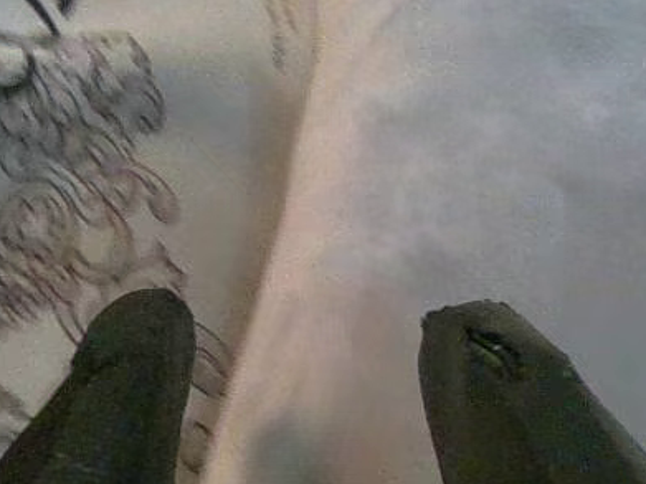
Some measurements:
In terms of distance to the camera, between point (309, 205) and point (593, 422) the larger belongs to point (309, 205).
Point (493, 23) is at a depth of twenty-one centimetres.
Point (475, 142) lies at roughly eighteen centimetres from the camera.
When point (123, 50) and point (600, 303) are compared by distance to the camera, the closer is point (600, 303).
